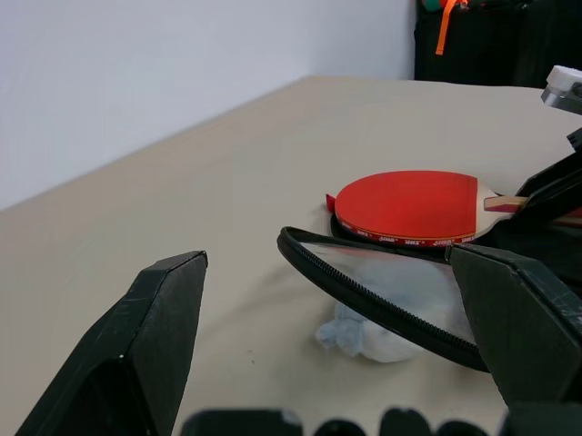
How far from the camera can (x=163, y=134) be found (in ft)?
2.297

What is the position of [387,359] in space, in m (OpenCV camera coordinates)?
(0.052, 0.075, 0.195)

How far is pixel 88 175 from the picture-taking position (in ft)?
1.975

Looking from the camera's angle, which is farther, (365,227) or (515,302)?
(365,227)

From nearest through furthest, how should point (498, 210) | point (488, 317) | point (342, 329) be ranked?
point (488, 317) → point (342, 329) → point (498, 210)

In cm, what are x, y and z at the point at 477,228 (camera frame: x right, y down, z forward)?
(13.9, 0.5, 26.7)

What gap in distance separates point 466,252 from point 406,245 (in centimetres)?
18.5

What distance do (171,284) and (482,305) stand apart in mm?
73

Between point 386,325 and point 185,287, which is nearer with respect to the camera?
point 185,287

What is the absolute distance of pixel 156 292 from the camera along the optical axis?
0.071 meters

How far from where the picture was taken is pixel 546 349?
0.212ft

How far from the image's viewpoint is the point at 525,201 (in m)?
0.270

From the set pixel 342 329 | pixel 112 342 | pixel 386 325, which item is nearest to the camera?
pixel 112 342

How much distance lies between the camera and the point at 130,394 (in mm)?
60

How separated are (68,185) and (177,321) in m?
0.610

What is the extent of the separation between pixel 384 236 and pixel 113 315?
9.52 inches

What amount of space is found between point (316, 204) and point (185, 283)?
0.315 metres

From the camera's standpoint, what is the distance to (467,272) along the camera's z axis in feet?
0.311

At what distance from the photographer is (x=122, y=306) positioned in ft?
0.223

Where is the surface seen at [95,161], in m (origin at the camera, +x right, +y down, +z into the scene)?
(-0.345, -0.106, 0.623)

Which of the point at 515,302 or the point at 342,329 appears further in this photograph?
the point at 342,329

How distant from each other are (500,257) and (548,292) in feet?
0.048

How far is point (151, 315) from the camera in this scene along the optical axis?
6.6 centimetres
